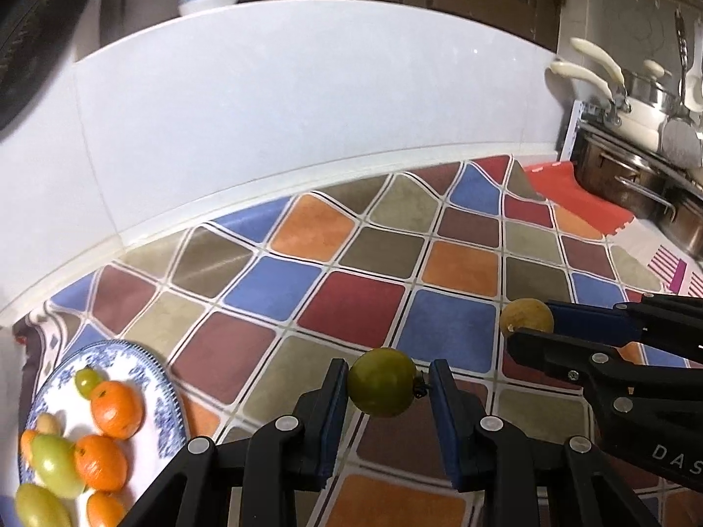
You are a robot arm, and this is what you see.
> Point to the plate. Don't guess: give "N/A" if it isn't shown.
(161, 380)
